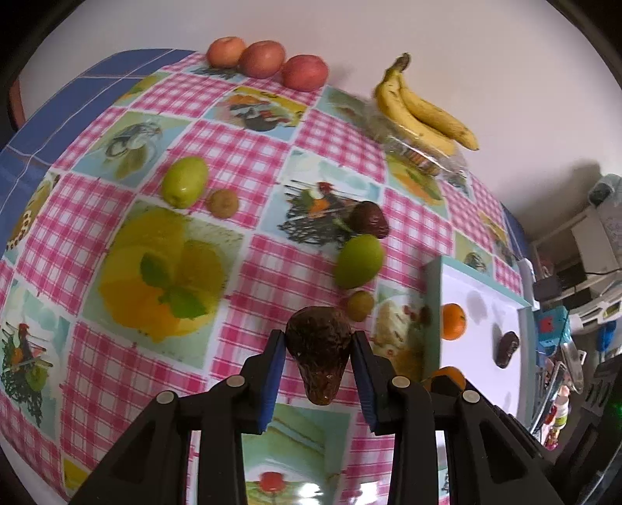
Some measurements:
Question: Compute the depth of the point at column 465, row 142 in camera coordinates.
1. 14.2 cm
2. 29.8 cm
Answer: 2

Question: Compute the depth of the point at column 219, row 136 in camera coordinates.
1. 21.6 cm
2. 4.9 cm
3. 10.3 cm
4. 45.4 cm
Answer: 1

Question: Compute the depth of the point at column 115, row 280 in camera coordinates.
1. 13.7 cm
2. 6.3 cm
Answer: 1

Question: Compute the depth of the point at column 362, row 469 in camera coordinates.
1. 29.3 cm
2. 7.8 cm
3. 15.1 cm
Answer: 3

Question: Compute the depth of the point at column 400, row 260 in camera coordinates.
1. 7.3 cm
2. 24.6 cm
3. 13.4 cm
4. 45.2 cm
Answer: 2

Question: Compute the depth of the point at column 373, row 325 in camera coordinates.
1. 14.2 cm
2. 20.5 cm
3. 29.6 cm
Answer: 2

